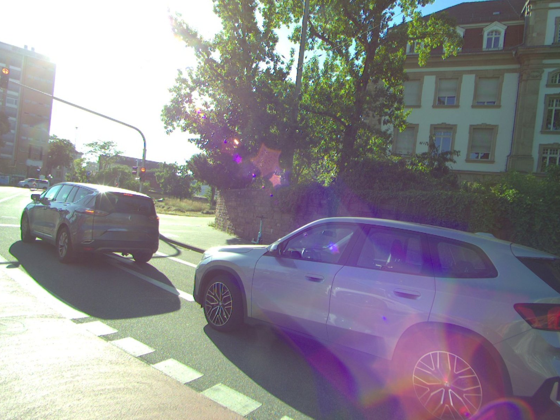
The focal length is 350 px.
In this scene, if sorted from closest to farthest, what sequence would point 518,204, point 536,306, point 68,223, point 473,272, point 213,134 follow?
point 536,306, point 473,272, point 68,223, point 518,204, point 213,134

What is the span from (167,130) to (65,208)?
878 centimetres

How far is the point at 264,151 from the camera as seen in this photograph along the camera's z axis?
55.1 ft

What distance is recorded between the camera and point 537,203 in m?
8.07

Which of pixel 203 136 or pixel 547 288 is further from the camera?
pixel 203 136

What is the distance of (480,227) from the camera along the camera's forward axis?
881cm

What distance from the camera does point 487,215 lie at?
8684 millimetres

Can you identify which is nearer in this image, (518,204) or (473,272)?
(473,272)

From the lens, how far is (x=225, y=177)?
66.2 feet

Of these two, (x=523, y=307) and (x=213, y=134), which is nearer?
(x=523, y=307)

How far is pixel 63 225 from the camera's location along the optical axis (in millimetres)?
7498

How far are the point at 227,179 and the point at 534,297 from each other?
1829cm

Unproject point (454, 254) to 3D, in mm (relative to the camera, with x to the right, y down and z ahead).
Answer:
(2078, 517, 4052)

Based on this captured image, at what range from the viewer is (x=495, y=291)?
8.88 feet

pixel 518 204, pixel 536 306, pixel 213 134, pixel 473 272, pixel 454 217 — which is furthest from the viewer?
pixel 213 134

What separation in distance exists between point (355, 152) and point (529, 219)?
10.5 meters

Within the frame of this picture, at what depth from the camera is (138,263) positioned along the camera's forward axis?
8.40 metres

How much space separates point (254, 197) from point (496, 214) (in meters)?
10.2

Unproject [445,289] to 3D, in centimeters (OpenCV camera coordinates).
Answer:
(140, 65, 286)

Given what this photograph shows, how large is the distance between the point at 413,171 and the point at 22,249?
1253 cm

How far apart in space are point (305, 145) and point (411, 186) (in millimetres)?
5292

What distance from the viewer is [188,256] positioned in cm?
1078

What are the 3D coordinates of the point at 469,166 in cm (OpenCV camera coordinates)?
(1559, -346, 2803)
